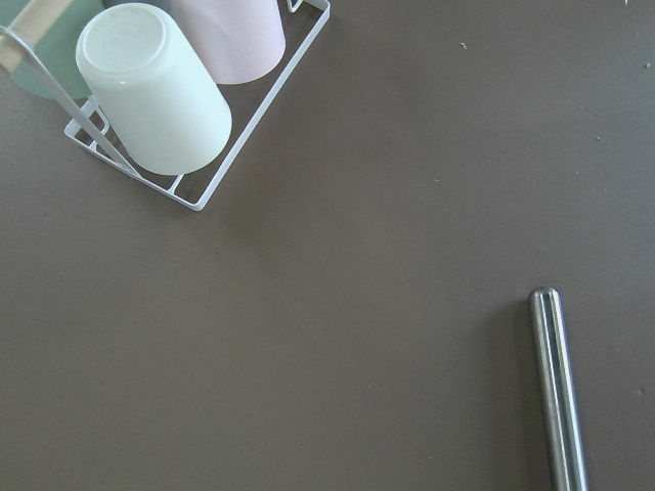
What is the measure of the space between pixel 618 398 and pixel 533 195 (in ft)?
0.58

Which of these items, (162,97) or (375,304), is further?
(375,304)

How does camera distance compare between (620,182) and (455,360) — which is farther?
(620,182)

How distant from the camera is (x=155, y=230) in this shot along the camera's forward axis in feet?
1.31

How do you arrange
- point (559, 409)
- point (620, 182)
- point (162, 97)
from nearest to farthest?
point (162, 97) < point (559, 409) < point (620, 182)

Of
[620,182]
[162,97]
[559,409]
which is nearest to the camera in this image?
[162,97]

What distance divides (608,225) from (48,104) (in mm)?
504

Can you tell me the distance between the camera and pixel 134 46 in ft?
0.83

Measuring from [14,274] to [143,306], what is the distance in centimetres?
11.0

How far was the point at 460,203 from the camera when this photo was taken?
1.355 ft

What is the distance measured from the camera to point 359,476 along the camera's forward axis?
360 mm

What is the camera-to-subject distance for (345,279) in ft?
1.29

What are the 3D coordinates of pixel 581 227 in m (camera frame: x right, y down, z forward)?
(0.219, -0.018, 0.411)

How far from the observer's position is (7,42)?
0.23 m

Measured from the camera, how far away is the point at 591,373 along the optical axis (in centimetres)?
38.2

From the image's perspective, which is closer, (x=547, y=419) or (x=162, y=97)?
(x=162, y=97)

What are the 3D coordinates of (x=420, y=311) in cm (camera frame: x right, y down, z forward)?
(7.5, 5.2, 39.0)

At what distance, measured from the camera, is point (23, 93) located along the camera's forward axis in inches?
16.71

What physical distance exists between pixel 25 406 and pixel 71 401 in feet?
0.12

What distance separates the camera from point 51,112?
16.57 inches

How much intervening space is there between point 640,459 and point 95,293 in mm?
450

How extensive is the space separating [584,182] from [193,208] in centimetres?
34.1

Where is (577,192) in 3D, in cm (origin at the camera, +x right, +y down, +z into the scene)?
(22.0, -4.9, 41.9)
